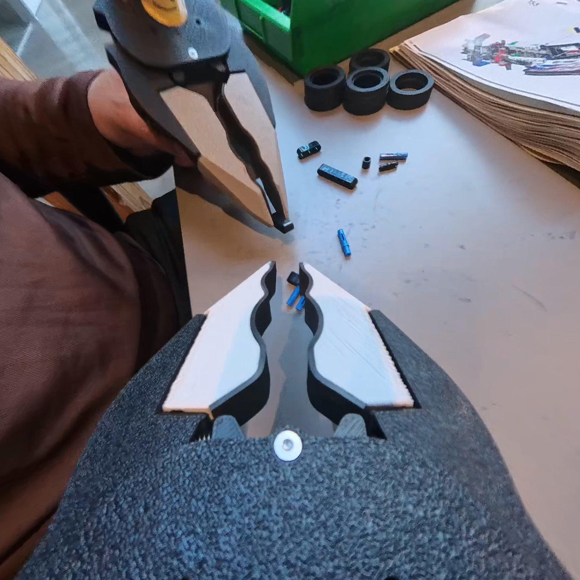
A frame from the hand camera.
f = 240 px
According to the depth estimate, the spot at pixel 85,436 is 7.1 inches from the camera.
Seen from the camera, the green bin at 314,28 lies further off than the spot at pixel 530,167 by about 2.1 inches.
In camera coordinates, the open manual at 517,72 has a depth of 8.5 inches.
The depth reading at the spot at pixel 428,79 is 9.4 inches.
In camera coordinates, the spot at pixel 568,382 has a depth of 5.5 inches.
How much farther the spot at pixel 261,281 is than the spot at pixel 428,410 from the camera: 2.1 inches.
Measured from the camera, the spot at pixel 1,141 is 9.4 inches away.
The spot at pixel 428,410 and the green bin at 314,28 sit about 14.1 inches from each other.
